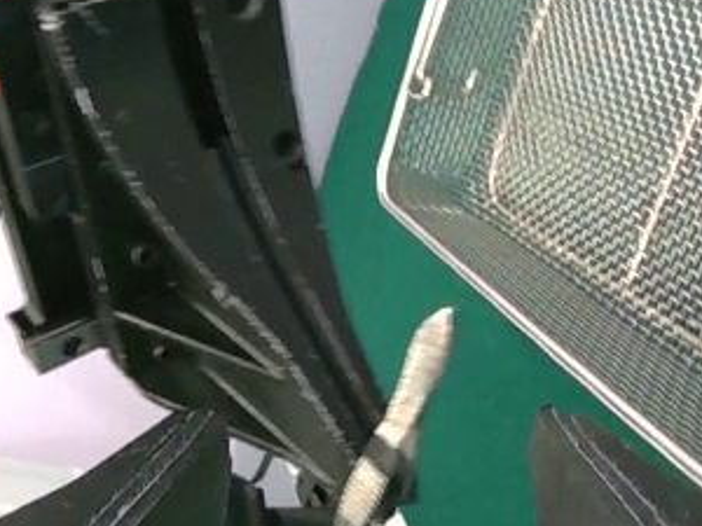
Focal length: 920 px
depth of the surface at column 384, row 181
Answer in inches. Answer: 22.0
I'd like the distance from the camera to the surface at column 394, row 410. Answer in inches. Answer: 7.6
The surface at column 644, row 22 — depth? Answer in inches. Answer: 18.4
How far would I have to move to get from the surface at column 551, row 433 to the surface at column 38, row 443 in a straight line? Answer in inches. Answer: 33.6
